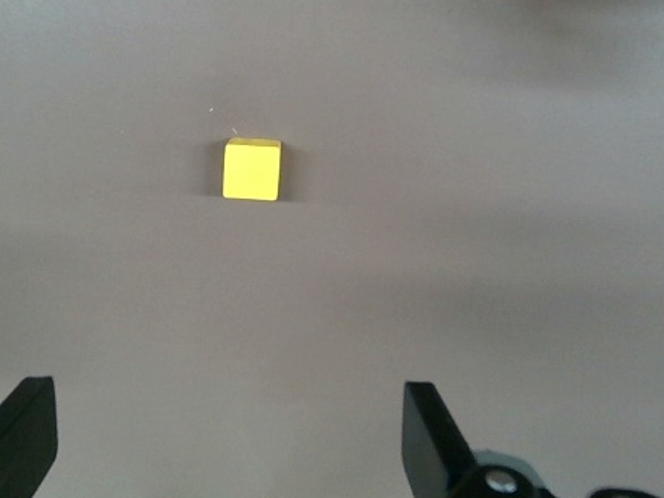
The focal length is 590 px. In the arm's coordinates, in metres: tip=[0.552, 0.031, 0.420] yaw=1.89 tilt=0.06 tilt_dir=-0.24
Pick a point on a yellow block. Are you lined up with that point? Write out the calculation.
Yellow block: at (251, 167)
Spot straight below the gripper: (272, 176)
Offset right in the picture ≈ -0.019 m
Offset up in the picture ≈ 0.008 m
Picture right, in the arm's axes = (cos(yaw), sin(yaw)) = (cos(1.89), sin(1.89)) = (-0.314, 0.949)
Picture up, in the arm's axes = (-sin(yaw), cos(yaw)) = (-0.949, -0.314)
Move = offset right × picture right + offset up × picture up = -0.019 × (-0.314, 0.949) + 0.008 × (-0.949, -0.314) = (-0.002, -0.021) m
Goal = tip + move = (0.552, 0.031) + (-0.002, -0.021) = (0.550, 0.010) m
Distance to move = √((-0.002)² + (-0.021)²) = 0.021 m
Lined up (within 0.02 m)? 0.021 ≥ 0.02, so no
